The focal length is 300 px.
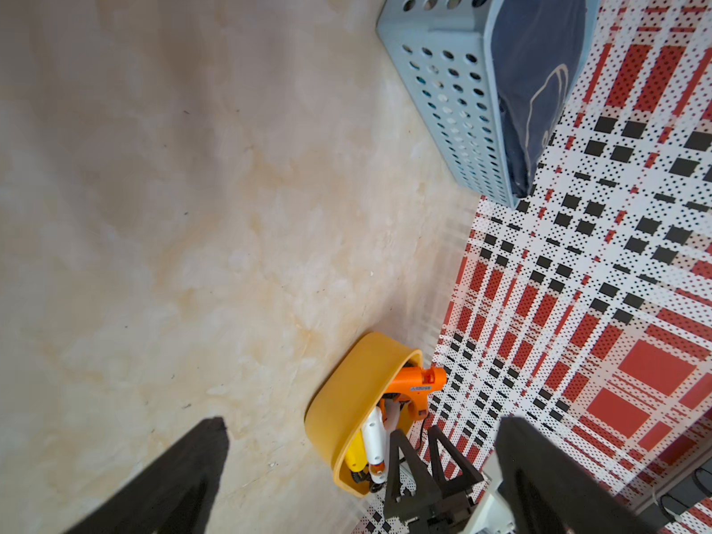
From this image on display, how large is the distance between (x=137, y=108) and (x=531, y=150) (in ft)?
1.052

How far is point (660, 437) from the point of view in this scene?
50.3 centimetres

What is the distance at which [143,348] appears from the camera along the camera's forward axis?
16.8 cm

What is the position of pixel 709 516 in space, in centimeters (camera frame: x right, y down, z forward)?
(58.4, 38.7, 48.8)

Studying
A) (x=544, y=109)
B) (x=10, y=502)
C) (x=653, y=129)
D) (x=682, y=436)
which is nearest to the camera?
(x=10, y=502)

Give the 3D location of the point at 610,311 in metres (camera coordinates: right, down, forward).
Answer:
(0.425, 0.070, 0.495)

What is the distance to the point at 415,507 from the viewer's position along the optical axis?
0.306 m

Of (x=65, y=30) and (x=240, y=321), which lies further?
(x=240, y=321)

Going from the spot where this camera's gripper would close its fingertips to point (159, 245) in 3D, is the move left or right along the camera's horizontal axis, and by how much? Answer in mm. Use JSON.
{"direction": "left", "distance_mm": 101}

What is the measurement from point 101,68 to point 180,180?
4.7 centimetres

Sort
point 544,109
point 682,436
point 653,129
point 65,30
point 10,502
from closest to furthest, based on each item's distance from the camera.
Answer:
point 65,30 < point 10,502 < point 544,109 < point 653,129 < point 682,436

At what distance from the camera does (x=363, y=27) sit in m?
0.195

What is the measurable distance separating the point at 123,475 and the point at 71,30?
220mm

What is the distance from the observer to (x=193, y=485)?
84mm

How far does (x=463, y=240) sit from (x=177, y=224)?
494 millimetres

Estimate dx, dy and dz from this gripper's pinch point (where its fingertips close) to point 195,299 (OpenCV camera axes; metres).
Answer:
(-0.097, -0.031, 0.085)

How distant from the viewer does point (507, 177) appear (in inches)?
11.65

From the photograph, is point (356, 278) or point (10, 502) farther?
point (356, 278)

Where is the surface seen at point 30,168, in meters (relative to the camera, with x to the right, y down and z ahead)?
(-0.117, -0.033, 0.109)

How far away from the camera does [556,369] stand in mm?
591

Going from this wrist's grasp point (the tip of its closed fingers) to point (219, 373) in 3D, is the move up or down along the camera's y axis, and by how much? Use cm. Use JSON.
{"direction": "down", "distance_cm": 2.2}

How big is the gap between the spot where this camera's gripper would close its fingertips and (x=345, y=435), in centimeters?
24.4

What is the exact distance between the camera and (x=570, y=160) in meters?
0.466

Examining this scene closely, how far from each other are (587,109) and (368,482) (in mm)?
583

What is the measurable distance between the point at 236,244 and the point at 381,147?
14.6 centimetres

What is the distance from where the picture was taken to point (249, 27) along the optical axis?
145 mm

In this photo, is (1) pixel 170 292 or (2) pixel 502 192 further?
(2) pixel 502 192
